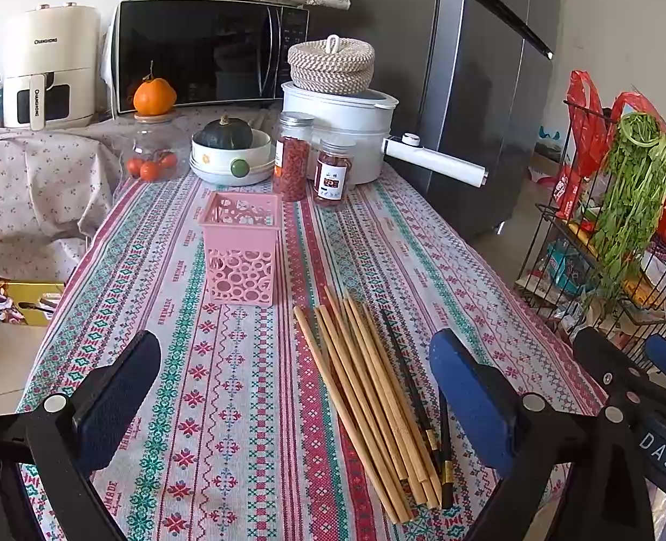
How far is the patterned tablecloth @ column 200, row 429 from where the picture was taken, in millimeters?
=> around 223 millimeters
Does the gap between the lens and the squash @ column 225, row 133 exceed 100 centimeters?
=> no
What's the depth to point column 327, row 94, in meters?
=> around 0.513 meters
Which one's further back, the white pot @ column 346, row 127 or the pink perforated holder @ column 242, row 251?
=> the white pot
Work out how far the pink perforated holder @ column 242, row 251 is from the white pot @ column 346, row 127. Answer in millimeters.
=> around 349 millimeters
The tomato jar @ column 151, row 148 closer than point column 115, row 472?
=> no
